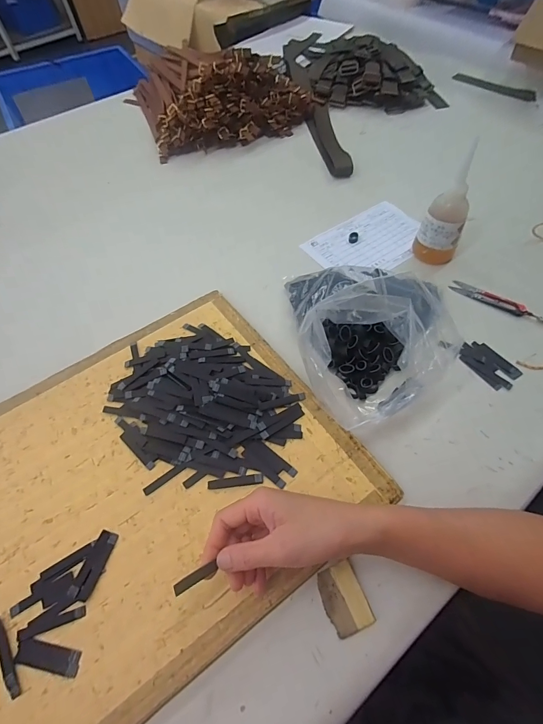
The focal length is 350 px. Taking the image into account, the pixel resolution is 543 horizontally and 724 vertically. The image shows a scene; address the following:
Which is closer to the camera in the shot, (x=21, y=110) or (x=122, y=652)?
(x=122, y=652)

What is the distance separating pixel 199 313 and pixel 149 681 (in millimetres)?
414

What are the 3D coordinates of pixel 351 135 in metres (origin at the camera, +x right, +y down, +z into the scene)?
(0.188, -0.530, 0.801)

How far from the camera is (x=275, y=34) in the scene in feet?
3.836

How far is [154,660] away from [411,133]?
993mm

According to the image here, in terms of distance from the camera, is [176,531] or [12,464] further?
[12,464]

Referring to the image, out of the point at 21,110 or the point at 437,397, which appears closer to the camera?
the point at 437,397

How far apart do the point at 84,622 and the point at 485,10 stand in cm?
164.2

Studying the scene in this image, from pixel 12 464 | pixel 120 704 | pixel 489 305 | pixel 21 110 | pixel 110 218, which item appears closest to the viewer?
pixel 120 704

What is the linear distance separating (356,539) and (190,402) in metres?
0.238

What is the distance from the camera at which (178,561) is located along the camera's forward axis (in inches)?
13.80

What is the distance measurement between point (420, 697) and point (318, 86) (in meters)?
1.177

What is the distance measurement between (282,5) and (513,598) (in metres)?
1.666

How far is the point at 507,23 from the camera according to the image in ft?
3.072

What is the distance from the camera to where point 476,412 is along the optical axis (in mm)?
428

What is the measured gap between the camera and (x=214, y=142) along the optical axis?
78.5 centimetres

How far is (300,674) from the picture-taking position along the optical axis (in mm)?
311

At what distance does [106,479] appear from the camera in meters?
0.397

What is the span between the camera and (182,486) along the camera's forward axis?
38.8 centimetres

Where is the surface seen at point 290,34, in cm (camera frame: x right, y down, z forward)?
(6.3, -110.8, 115.6)

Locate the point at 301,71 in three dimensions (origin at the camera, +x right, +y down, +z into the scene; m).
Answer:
(0.080, -0.782, 0.921)

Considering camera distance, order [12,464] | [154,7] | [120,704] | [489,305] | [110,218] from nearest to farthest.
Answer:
[120,704] < [12,464] < [489,305] < [110,218] < [154,7]

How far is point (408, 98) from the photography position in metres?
0.832
